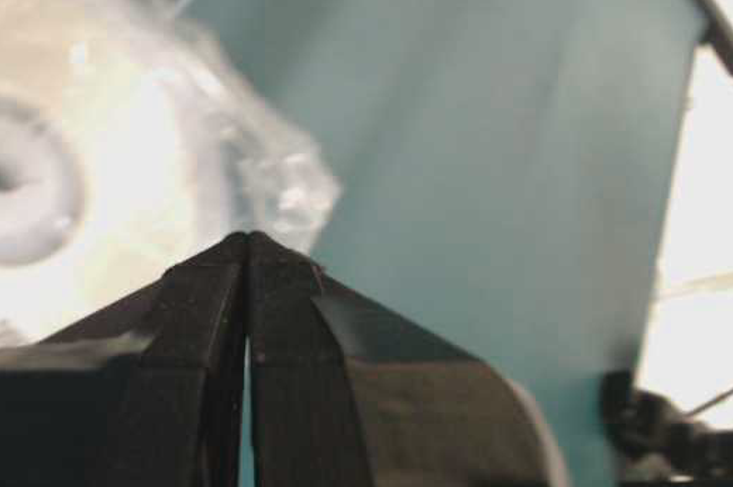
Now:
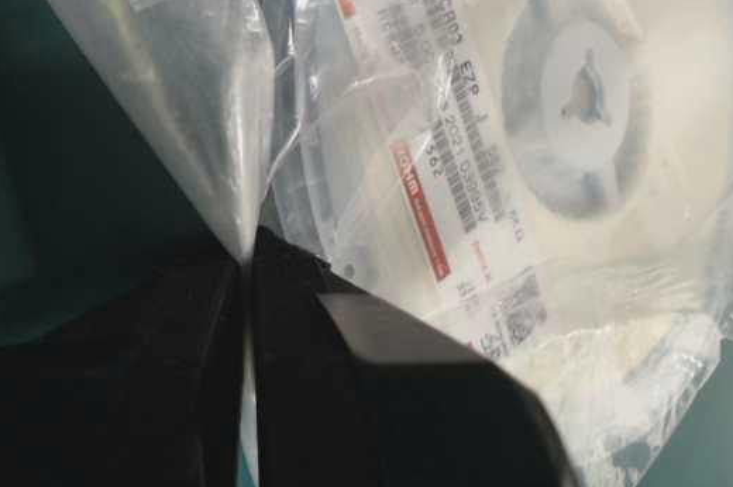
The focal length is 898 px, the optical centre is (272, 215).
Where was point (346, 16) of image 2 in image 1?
out of view
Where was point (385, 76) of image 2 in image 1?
out of view
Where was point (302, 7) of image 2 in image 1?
out of view
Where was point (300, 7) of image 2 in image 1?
out of view
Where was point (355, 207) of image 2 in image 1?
out of view
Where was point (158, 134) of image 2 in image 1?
out of view
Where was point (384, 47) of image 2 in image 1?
out of view
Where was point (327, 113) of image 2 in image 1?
out of view
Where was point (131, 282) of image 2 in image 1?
out of view
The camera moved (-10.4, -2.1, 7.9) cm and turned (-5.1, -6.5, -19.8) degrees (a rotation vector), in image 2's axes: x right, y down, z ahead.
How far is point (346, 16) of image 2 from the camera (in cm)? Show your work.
Same point in image 1: out of view, so can't triangulate
Estimated depth ≈ 17.1 cm
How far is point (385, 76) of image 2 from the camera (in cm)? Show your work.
Same point in image 1: out of view, so can't triangulate
Estimated depth ≈ 17.4 cm
